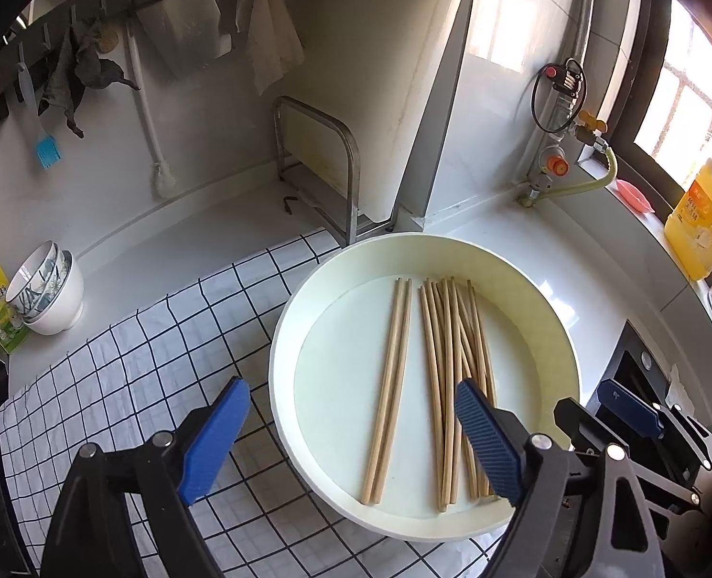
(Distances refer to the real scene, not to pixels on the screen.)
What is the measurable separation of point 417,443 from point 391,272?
19.0 centimetres

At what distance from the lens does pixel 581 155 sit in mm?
382

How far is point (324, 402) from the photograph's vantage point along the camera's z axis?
252mm

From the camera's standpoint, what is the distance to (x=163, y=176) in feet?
1.143

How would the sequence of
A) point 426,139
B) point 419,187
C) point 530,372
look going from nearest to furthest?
1. point 530,372
2. point 426,139
3. point 419,187

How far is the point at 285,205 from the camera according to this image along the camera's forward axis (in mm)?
452

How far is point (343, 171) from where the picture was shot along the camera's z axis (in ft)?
1.052

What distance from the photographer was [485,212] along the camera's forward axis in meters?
0.464

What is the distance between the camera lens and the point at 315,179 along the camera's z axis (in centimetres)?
45.9

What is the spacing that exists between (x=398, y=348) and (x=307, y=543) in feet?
0.710

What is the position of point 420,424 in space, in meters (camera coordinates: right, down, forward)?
(0.060, 0.124, 0.243)

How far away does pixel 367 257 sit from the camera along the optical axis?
0.308 meters

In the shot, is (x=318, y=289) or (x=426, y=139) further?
(x=426, y=139)

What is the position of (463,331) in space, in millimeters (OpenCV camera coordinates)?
(115, 45, 296)

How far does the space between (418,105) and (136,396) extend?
428 millimetres

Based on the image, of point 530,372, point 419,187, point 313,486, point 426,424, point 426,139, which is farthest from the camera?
point 419,187

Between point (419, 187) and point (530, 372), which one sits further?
point (419, 187)

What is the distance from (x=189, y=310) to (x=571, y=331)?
517mm

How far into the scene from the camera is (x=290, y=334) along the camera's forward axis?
0.825 ft

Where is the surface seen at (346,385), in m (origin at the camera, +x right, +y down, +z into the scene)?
(-0.009, 0.090, 0.263)

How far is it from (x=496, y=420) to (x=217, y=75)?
473 millimetres

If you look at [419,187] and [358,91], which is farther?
[419,187]

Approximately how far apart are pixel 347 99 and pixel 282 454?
1.216 feet
